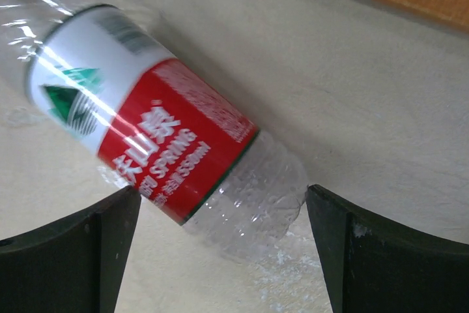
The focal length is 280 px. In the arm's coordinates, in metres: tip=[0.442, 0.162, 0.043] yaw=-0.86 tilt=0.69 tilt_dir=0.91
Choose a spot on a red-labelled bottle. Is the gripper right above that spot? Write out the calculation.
Red-labelled bottle: at (159, 143)
Spot straight below the gripper: (222, 190)
Error right in the image ≈ -0.019 m
Error up in the image ≈ 0.031 m
Image right, in the arm's axes = (cos(yaw), sin(yaw)) = (cos(-0.86), sin(-0.86)) = (0.652, -0.758)
Image up, in the arm's axes = (-sin(yaw), cos(yaw)) = (0.758, 0.652)
Move = error right × image right + error up × image up = -0.019 × (0.652, -0.758) + 0.031 × (0.758, 0.652) = (0.011, 0.035) m
Goal = tip + move = (0.442, 0.162) + (0.011, 0.035) = (0.453, 0.197) m
Distance to move = √(0.011² + 0.035²) = 0.037 m
Lined up (within 0.02 m)? 0.037 ≥ 0.02, so no
